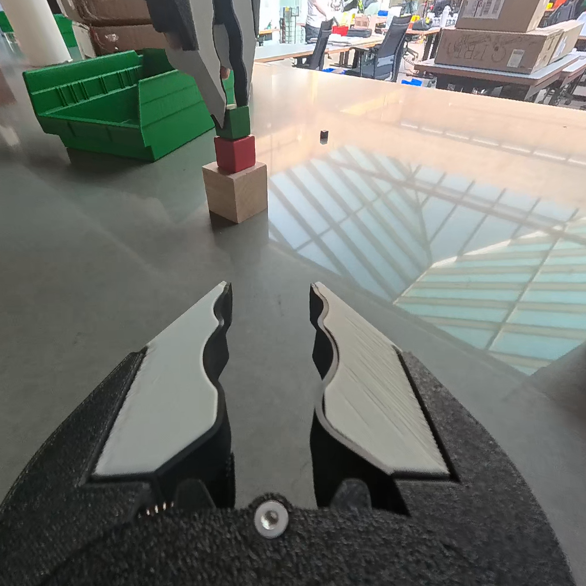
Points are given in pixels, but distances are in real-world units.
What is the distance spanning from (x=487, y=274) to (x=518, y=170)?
0.28 m

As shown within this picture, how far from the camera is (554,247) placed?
13.23 inches

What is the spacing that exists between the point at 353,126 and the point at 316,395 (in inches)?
22.92

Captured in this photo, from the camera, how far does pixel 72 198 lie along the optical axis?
39.6 cm

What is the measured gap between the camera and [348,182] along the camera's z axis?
445mm

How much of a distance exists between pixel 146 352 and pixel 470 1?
287.4 cm

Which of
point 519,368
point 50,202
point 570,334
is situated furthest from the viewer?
point 50,202

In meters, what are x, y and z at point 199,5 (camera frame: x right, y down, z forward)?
(-0.073, -0.217, 0.252)

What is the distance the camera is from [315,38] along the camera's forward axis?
415.5cm

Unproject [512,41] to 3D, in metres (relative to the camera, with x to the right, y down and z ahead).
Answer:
(1.261, -1.452, 2.042)

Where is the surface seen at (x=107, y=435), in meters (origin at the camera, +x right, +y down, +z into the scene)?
(-0.041, 0.032, 0.064)

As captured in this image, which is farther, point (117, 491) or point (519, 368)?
point (519, 368)

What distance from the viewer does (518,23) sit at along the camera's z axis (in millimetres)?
2022

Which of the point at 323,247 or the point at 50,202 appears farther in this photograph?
the point at 50,202

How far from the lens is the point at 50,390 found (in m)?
0.19

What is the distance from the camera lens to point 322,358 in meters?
0.11

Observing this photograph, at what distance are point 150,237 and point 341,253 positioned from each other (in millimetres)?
203

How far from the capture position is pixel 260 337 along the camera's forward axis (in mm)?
236

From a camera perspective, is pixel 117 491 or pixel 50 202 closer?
pixel 117 491

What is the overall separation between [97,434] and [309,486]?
13.0cm

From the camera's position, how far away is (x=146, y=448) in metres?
0.06

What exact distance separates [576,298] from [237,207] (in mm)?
321

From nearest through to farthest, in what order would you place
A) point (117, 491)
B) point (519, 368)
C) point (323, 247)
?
point (117, 491)
point (519, 368)
point (323, 247)
